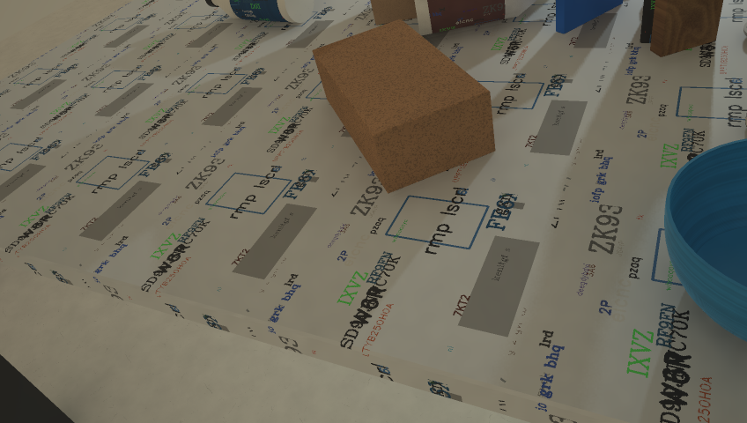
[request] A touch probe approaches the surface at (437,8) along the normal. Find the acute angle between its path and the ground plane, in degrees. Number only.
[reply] 13
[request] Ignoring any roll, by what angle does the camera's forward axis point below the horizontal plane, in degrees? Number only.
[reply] 39
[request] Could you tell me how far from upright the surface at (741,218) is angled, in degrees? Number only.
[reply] 35
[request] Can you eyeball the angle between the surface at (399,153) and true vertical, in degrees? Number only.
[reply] 0
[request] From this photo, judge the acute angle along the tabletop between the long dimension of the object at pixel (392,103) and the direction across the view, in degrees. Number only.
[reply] 71
